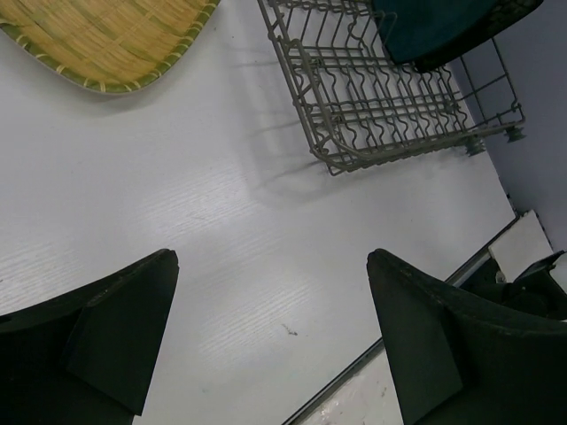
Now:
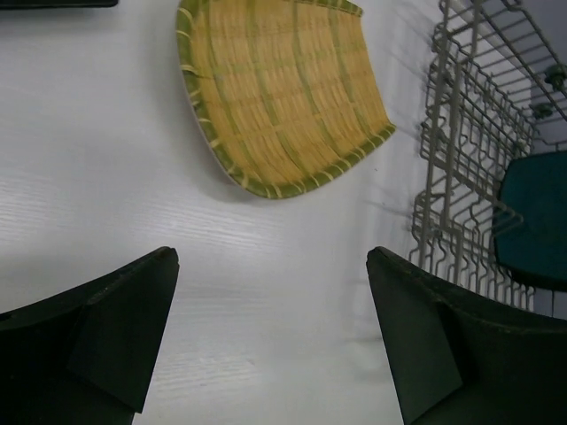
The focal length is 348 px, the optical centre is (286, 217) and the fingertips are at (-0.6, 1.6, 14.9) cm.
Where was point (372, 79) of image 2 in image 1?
out of view
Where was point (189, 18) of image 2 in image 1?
out of view
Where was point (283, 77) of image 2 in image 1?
out of view
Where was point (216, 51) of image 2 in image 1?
[25, 2]
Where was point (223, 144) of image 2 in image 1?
[70, 68]
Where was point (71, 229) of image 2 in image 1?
out of view
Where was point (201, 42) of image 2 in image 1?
out of view
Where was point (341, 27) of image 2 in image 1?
out of view
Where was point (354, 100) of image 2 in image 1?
out of view
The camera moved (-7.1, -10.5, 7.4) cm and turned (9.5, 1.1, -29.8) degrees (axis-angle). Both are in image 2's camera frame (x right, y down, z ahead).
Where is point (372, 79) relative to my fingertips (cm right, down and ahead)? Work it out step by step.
In image 1: out of view, so can't triangulate
Depth ≈ 34.6 cm
Right of the camera ≈ 8.7 cm
Down from the camera ≈ -13.9 cm
Offset = (right, down, depth) - fingertips = (8.7, -13.9, 34.6) - (-0.6, 1.6, 14.9) = (9.3, -15.5, 19.7) cm
Would closing now pinch that exact spot? no
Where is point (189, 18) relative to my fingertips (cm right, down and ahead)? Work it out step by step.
In image 1: out of view, so can't triangulate
Depth ≈ 22.7 cm
Right of the camera ≈ -6.4 cm
Down from the camera ≈ -13.2 cm
Offset = (right, down, depth) - fingertips = (-6.4, -13.2, 22.7) - (-0.6, 1.6, 14.9) = (-5.8, -14.8, 7.8) cm
Would closing now pinch that exact spot? no
